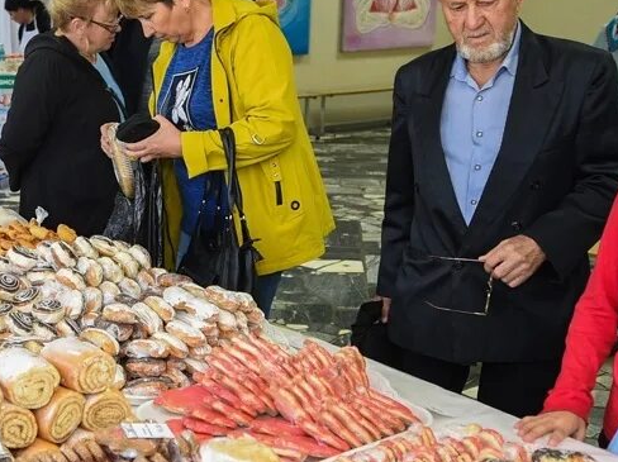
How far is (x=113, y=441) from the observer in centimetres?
205

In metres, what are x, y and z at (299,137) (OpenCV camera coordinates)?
(-0.03, -0.34, 3.69)

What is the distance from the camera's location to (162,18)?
11.2ft

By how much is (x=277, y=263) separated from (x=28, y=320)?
1185mm

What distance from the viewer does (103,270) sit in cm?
292

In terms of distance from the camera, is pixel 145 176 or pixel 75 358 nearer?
pixel 75 358

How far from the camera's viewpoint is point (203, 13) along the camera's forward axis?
3.52 metres

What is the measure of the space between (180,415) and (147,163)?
1.38 metres

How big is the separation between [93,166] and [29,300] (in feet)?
4.66

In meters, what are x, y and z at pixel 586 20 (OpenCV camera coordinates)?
(3.85, -2.90, 14.04)

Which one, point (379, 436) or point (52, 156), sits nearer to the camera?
point (379, 436)

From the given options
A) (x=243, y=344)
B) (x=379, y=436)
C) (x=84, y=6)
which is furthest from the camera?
(x=84, y=6)

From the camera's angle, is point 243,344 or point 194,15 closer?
point 243,344

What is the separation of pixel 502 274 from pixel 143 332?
0.94 m

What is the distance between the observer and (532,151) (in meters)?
2.76

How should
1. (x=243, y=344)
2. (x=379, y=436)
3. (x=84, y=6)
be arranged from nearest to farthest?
(x=379, y=436) → (x=243, y=344) → (x=84, y=6)

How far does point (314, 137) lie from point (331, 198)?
3.61 metres

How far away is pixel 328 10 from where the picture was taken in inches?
515

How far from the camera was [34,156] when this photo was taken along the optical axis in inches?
164

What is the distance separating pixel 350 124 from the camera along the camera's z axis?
13.5 m

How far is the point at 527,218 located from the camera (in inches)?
110

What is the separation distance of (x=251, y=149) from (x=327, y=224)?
1.83ft

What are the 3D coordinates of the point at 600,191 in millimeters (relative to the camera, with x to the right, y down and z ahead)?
(806, -109, 2774)
